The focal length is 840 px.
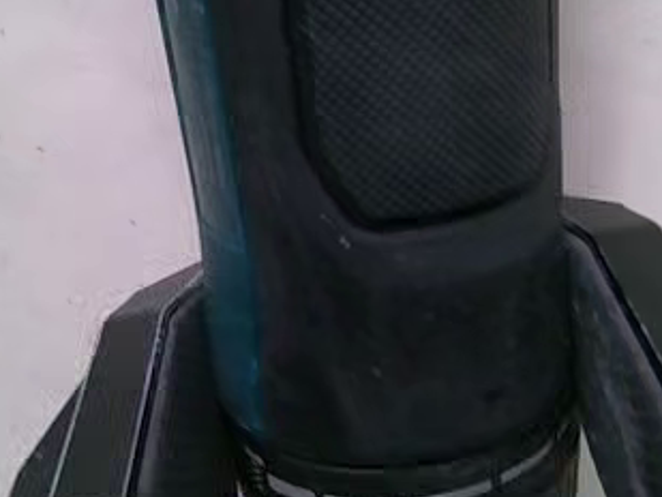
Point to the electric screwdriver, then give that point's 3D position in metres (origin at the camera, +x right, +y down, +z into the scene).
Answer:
(401, 26), at (0.006, -0.018, 0.067)

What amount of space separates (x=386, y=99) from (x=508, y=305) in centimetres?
2.2

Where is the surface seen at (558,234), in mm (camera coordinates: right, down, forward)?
(21, -1, 78)

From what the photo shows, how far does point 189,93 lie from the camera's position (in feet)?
0.240

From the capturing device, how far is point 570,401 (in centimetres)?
8.4

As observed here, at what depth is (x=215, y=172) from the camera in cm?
7.4

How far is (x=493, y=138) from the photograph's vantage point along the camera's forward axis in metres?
0.071

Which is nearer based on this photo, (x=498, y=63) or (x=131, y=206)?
(x=498, y=63)

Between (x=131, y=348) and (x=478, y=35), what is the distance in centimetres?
4.2

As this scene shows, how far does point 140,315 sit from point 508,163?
38 millimetres

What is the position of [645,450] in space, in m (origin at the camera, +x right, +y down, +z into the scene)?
(0.026, 0.016, 0.069)

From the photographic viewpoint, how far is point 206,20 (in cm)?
6.8

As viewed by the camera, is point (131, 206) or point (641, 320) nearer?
point (641, 320)

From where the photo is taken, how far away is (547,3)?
0.242 feet

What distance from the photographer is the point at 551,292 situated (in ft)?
0.257

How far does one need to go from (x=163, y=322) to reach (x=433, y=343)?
2.6cm

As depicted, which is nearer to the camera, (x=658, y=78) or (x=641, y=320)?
(x=641, y=320)

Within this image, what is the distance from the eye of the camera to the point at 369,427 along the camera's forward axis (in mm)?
77
